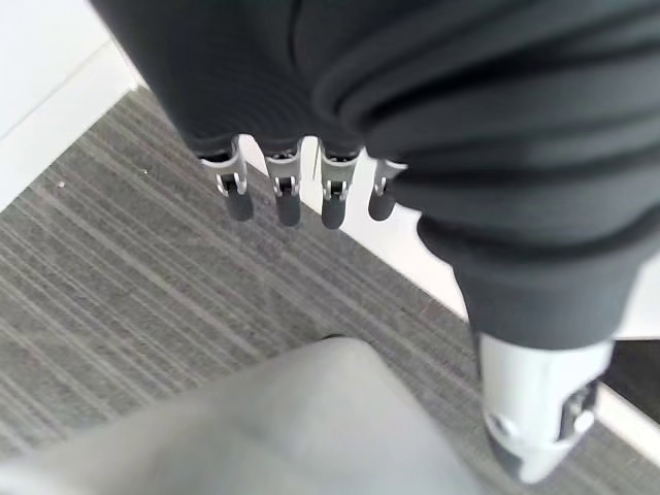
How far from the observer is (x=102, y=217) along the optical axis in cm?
52.3

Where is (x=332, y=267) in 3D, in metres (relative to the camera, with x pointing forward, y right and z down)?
(0.540, -0.009, 0.001)

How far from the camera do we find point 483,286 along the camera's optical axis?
62 mm

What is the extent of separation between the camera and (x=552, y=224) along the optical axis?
50mm

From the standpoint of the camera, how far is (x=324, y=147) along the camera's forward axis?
0.10 m

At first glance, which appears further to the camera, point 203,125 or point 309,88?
point 203,125

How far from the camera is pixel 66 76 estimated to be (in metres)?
0.47

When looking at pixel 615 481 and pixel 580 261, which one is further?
pixel 615 481

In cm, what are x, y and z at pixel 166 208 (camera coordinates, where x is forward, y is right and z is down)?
(53.4, -28.4, -9.6)

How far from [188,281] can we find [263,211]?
165 mm

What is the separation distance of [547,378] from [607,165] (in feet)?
0.21

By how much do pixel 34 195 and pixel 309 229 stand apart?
448mm

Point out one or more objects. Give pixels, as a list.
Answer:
- striped grey floor [125,278]

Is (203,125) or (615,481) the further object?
(615,481)

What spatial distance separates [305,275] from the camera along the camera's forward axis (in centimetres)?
53.4

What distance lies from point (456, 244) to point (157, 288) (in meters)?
0.55

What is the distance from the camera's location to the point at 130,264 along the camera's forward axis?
0.51 meters

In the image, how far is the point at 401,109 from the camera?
5.4 cm
